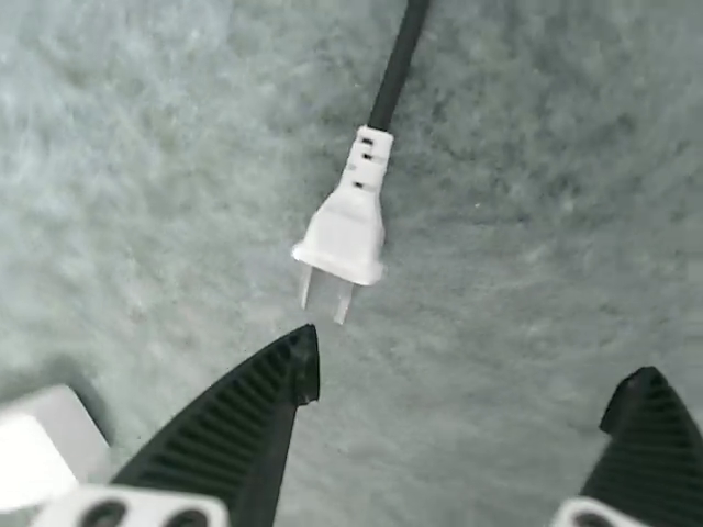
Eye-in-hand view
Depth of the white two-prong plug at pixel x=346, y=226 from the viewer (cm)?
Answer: 14
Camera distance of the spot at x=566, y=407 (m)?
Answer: 0.15
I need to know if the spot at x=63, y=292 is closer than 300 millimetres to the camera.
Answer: Yes
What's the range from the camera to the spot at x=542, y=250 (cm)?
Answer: 14
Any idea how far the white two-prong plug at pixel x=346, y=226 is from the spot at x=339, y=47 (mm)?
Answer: 46
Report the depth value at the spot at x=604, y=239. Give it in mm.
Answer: 136
